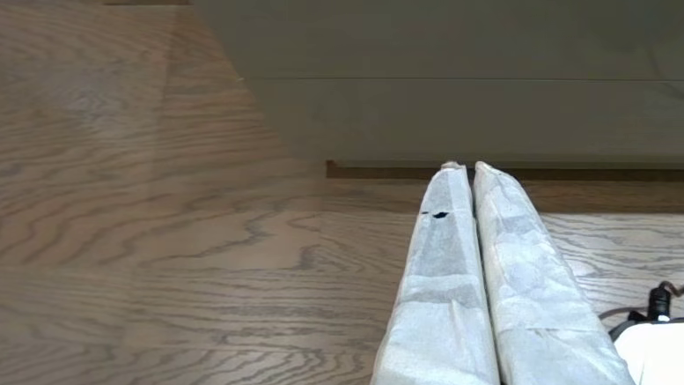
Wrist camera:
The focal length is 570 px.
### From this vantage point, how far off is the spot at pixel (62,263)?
39.9 in

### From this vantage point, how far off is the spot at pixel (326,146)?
33.5 in

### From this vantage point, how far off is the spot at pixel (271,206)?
38.9 in

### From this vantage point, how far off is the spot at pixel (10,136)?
43.8 in

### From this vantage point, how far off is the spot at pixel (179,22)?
44.9 in

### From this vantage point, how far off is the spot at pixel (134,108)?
43.0 in

